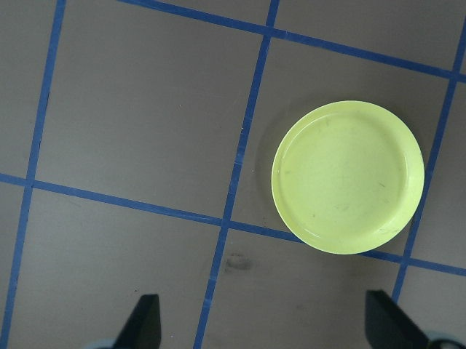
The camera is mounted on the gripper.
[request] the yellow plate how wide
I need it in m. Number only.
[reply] 0.186
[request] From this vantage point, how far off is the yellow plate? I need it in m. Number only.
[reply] 0.415
